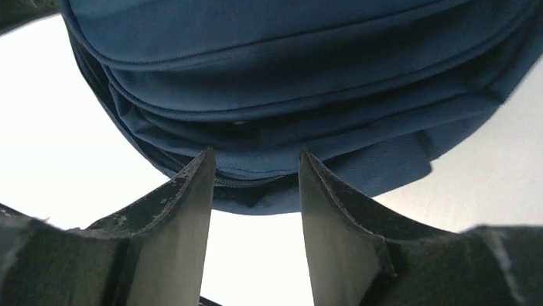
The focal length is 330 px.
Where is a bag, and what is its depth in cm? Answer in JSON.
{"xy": [344, 46], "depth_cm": 14.6}
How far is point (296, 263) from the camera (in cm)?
25.3
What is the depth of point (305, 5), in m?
0.140
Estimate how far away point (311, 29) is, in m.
0.142
